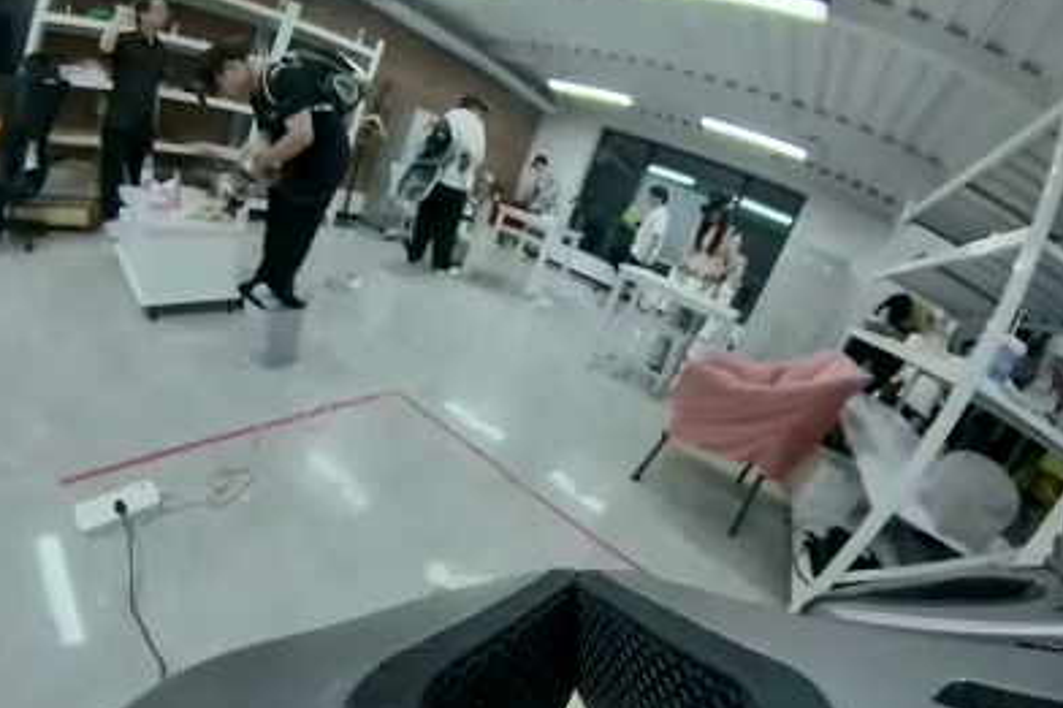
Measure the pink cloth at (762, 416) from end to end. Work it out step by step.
Physical size ≈ 66.2 cm
Edge pixels: (673, 416), (839, 416)
Size in pixels = 839 - 673 = 166 px
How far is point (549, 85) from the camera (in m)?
4.96
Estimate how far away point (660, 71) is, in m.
3.68
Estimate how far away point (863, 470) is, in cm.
116.9
